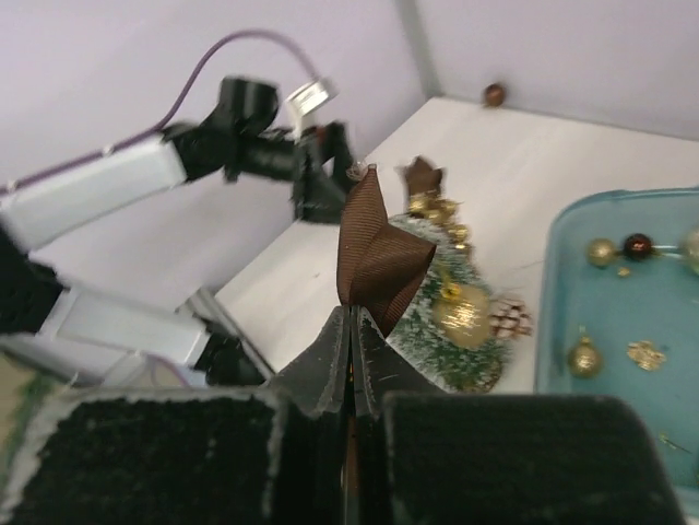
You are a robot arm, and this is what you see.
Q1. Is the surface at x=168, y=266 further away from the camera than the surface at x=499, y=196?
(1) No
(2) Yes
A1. (2)

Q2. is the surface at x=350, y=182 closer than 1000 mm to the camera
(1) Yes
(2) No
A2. (1)

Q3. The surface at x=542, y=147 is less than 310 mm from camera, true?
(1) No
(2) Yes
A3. (1)

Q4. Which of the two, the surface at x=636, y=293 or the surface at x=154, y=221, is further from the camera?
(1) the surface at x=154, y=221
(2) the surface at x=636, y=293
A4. (1)

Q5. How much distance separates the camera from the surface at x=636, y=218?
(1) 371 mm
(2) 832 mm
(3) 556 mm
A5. (3)

